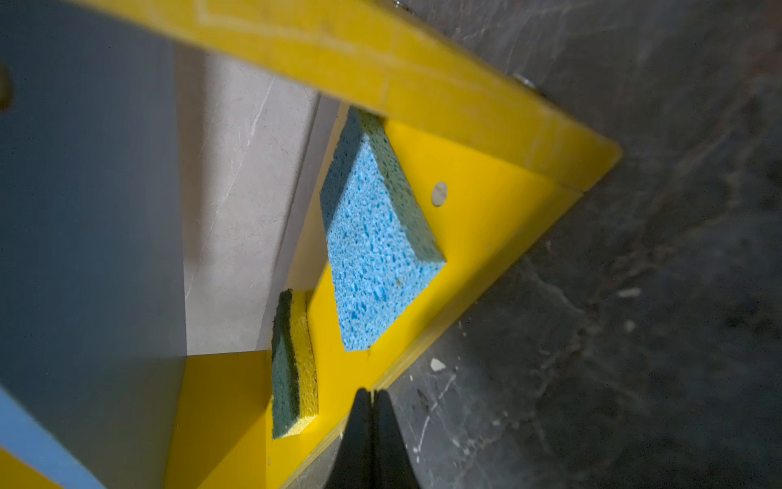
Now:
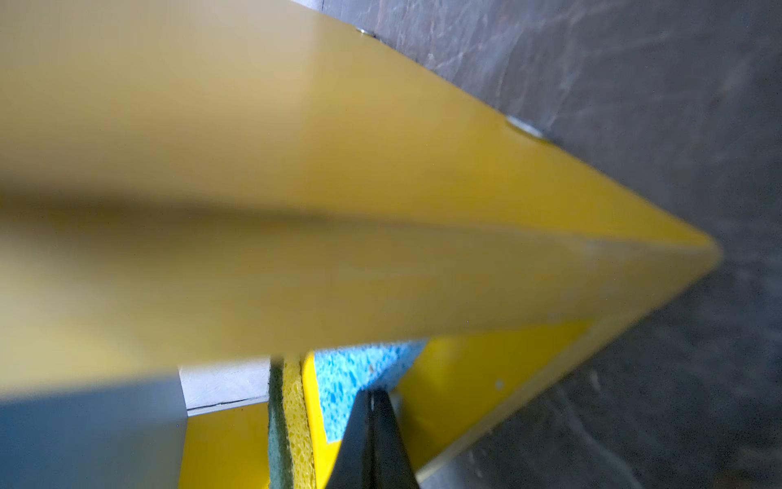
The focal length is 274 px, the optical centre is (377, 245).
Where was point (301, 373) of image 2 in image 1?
[306, 310]
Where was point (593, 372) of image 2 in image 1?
[548, 240]
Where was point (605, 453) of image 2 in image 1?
[549, 287]
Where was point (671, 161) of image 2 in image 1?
[606, 103]
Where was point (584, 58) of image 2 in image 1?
[567, 37]
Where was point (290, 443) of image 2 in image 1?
[296, 361]
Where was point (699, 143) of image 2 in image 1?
[620, 92]
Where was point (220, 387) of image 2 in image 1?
[211, 340]
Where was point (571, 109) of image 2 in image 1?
[555, 72]
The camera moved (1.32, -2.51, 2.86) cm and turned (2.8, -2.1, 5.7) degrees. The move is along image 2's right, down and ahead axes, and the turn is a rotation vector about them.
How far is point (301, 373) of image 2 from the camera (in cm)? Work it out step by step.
In image 1: (306, 310)
Lens distortion: small, but non-square pixels can throw off triangulation
Depth by eye ~ 23.2 cm
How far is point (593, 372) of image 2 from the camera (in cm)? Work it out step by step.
In image 1: (548, 240)
Lens distortion: small, but non-square pixels can throw off triangulation
Depth by eye ~ 5.2 cm
